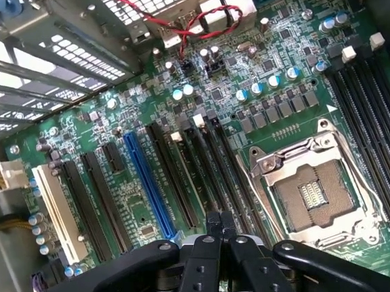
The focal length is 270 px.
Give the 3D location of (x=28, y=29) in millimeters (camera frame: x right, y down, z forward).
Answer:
(-73, -51, 116)

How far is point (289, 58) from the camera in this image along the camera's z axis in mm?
202

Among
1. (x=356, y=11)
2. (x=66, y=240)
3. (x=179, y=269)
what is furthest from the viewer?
(x=66, y=240)

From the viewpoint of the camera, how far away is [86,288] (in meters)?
0.08

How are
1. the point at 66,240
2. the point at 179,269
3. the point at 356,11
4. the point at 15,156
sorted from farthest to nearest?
the point at 15,156, the point at 66,240, the point at 356,11, the point at 179,269

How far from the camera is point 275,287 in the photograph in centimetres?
7.7

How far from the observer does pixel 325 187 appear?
19.9 centimetres

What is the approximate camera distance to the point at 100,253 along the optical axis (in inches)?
8.61

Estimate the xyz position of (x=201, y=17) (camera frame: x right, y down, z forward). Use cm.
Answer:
(0.4, -9.2, 18.8)

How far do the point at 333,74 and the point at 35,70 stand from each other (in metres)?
0.20

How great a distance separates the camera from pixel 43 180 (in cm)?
21.8

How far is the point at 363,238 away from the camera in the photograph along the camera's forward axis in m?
0.20

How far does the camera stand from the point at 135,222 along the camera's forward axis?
224 mm

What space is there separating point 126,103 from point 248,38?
0.11 m

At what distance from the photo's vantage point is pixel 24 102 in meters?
0.19

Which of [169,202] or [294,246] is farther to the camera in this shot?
[169,202]

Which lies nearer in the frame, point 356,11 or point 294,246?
point 294,246

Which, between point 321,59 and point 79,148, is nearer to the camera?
point 321,59

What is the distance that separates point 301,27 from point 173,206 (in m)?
0.17

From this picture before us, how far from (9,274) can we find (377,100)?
30.8cm

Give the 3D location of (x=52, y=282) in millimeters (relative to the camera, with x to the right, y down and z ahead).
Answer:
(-115, 110, 215)

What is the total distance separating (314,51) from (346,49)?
0.02 m

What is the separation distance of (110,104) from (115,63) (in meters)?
0.05
